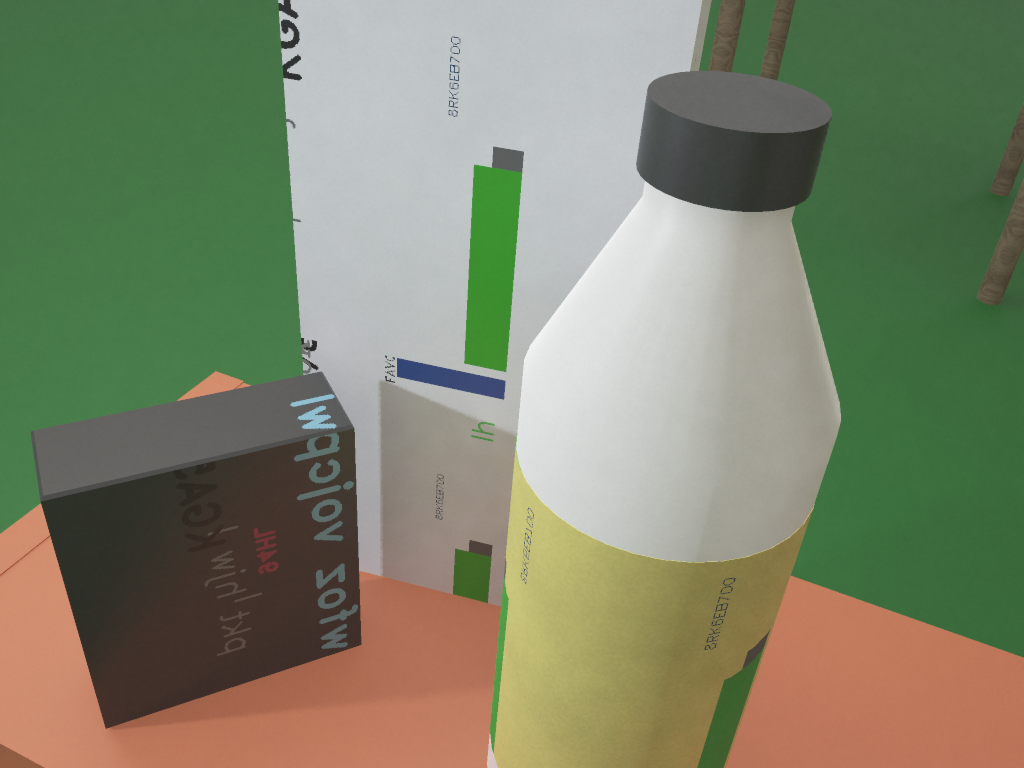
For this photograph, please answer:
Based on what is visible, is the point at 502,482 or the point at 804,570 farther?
the point at 804,570

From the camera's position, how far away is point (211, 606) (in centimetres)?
25.4

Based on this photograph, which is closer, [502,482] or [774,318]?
[774,318]

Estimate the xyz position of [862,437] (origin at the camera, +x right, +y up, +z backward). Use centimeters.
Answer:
(33.8, -5.2, -92.2)

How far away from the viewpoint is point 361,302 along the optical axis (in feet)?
0.838

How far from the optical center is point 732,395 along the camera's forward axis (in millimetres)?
162

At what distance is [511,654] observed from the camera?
21.8 centimetres

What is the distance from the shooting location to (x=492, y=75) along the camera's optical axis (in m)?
0.212

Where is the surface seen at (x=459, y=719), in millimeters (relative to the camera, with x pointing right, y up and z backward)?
(-15, -96, -272)

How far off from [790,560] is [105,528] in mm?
155

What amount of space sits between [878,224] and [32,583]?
4.121 ft

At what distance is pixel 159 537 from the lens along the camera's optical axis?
0.234 m

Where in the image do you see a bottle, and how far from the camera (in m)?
(668, 446), 0.163 m

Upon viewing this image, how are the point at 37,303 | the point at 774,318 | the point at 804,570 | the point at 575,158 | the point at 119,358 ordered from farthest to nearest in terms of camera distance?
the point at 37,303, the point at 119,358, the point at 804,570, the point at 575,158, the point at 774,318

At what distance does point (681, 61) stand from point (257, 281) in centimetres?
94.3

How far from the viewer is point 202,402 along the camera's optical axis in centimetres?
24.6

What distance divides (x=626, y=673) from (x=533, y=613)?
0.89 inches

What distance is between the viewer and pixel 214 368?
94.0 cm
